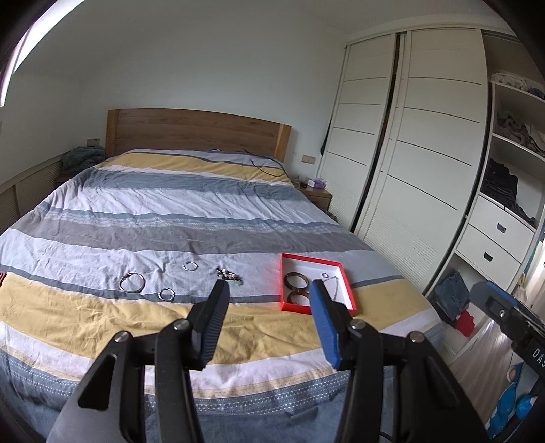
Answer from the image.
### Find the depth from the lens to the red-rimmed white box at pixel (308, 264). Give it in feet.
2.2 ft

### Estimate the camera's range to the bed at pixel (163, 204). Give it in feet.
2.8 ft

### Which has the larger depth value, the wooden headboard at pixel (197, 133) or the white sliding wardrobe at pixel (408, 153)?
the wooden headboard

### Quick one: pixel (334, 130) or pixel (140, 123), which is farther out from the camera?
pixel (334, 130)

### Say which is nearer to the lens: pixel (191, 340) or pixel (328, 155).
pixel (191, 340)

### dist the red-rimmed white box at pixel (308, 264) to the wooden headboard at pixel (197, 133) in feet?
5.5 ft

